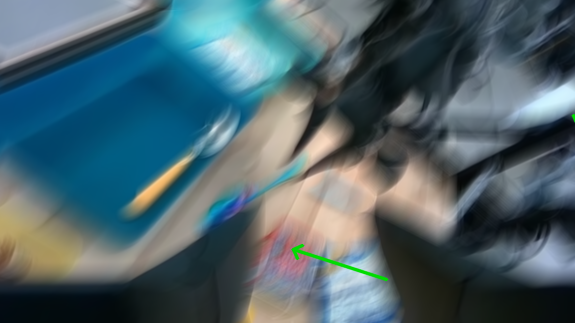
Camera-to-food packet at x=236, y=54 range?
49.3 cm
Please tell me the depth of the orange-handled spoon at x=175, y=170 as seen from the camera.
37.4 cm
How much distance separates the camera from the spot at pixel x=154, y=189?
34.9 cm
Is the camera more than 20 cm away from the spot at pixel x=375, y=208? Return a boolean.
false
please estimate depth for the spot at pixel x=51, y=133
33.1 cm
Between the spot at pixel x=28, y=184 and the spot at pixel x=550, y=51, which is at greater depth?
the spot at pixel x=550, y=51
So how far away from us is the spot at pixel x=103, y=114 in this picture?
37.3 cm
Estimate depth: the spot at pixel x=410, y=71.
26.5 cm
